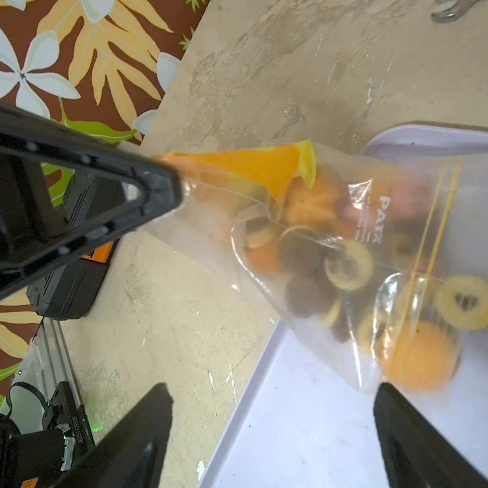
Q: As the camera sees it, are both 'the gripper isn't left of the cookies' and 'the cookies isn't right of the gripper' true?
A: no
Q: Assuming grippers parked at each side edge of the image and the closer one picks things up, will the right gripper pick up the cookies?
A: yes
